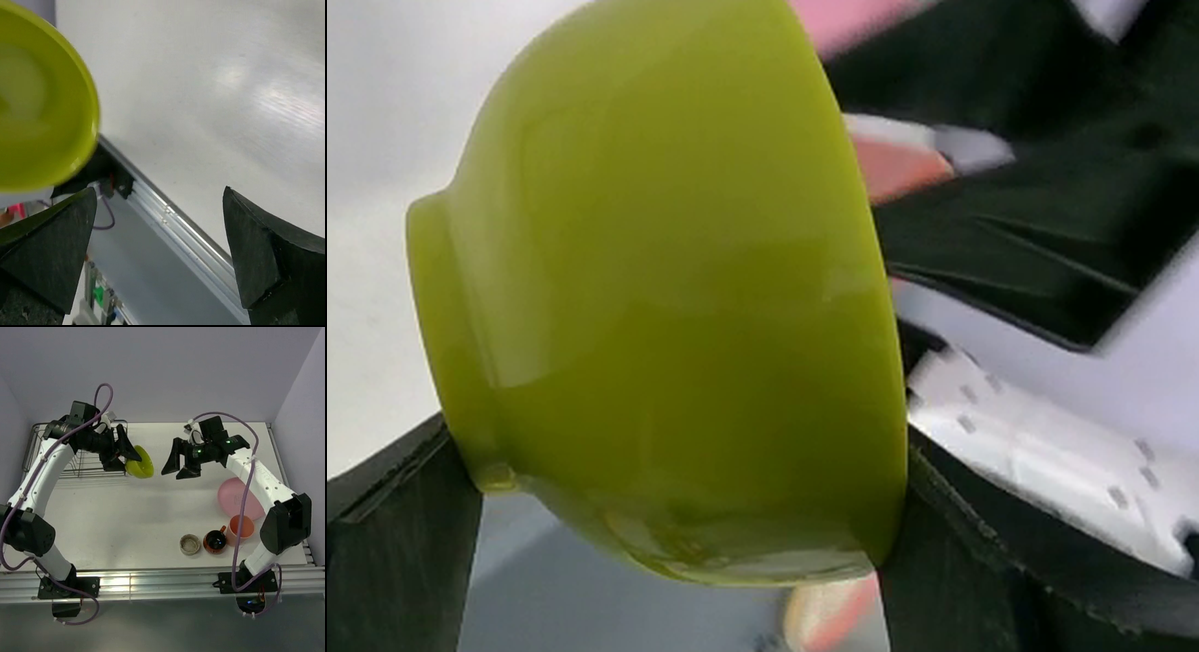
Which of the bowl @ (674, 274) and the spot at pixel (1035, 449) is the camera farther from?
spot at pixel (1035, 449)

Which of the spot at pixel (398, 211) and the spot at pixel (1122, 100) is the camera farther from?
spot at pixel (398, 211)

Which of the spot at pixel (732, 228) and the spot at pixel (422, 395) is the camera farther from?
spot at pixel (422, 395)

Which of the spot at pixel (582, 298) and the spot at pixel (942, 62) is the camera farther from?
spot at pixel (942, 62)

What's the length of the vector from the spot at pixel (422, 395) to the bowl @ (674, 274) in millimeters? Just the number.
389

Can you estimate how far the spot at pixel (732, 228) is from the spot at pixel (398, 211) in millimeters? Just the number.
338

